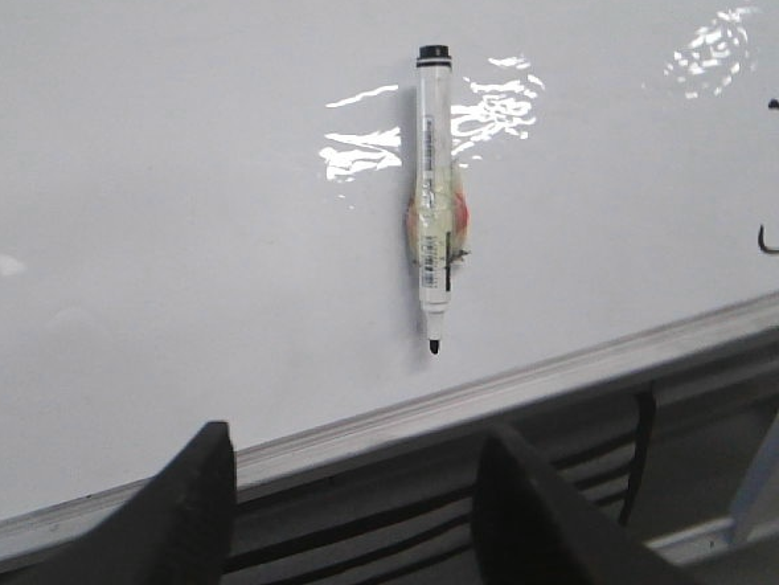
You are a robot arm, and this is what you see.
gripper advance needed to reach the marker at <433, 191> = 18.7cm
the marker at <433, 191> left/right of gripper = right
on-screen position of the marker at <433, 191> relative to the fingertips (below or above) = above
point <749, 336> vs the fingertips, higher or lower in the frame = higher
